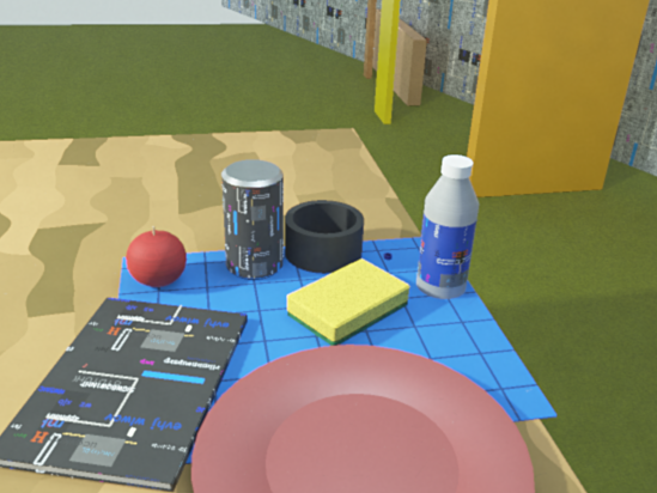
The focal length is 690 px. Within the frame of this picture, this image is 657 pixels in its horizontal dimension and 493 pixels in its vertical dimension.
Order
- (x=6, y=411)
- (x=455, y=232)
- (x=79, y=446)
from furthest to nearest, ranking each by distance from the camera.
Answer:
(x=455, y=232)
(x=6, y=411)
(x=79, y=446)

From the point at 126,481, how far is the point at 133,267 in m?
0.261

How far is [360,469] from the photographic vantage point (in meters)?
0.550

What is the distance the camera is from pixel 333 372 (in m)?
0.639

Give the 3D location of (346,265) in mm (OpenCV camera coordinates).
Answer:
(21, 22, 806)

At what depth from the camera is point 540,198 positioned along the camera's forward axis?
2627 mm

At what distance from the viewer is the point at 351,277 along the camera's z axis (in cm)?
75.0

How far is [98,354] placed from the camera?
0.652 meters

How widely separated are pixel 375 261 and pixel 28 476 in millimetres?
436

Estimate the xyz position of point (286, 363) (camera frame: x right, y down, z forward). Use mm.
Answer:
(-39, 108, 643)

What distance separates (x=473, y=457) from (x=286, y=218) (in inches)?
14.39

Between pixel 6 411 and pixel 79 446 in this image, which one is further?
pixel 6 411

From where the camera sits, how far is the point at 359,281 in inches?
29.23

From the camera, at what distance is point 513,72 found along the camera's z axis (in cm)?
237.8

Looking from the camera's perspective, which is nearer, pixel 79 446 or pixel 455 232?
pixel 79 446

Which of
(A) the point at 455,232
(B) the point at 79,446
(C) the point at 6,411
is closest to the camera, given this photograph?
(B) the point at 79,446

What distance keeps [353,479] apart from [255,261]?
0.298m

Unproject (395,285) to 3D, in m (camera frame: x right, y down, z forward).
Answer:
(0.071, 0.041, 0.739)

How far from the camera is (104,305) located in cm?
71.9

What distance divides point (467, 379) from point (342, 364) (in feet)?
0.376

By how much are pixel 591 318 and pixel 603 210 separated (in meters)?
0.743

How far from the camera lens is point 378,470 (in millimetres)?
550
